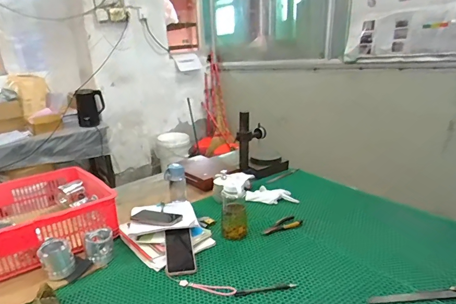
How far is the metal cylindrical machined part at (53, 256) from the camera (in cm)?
90.9
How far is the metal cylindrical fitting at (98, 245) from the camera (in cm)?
96.1
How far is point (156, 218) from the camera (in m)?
1.067
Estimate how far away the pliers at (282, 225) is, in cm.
106.9
